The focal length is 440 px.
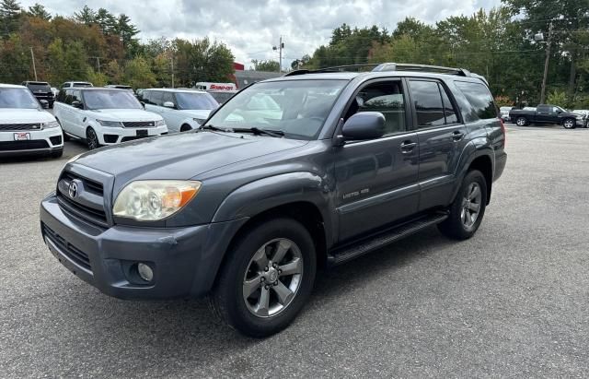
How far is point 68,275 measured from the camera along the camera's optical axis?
372 centimetres

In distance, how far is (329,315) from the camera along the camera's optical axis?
317 cm

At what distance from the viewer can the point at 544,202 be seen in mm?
6816

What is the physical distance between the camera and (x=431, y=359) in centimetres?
265

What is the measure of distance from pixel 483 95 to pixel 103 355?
4752mm

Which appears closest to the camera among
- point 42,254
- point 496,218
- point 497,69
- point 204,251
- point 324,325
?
point 204,251

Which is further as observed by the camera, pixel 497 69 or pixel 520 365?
pixel 497 69

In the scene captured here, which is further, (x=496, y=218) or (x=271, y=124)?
(x=496, y=218)

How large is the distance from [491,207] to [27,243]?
5921mm

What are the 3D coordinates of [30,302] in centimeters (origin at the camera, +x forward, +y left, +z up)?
(327, 196, -84)

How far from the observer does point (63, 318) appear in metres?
3.05

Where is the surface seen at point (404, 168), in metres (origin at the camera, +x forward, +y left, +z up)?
(3.77, -0.94, 0.18)

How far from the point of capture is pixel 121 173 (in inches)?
103

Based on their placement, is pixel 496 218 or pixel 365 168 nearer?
pixel 365 168

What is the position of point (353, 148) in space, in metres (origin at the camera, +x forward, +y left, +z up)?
(3.29, -0.45, 0.30)

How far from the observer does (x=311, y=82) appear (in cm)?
380

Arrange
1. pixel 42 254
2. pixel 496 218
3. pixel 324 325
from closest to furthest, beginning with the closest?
pixel 324 325, pixel 42 254, pixel 496 218

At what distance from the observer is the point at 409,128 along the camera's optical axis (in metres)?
3.90

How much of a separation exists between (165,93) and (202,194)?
11197mm

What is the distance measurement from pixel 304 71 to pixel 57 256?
273 centimetres

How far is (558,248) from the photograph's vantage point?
15.3ft

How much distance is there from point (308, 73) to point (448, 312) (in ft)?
8.21

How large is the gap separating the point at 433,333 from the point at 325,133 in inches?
61.5
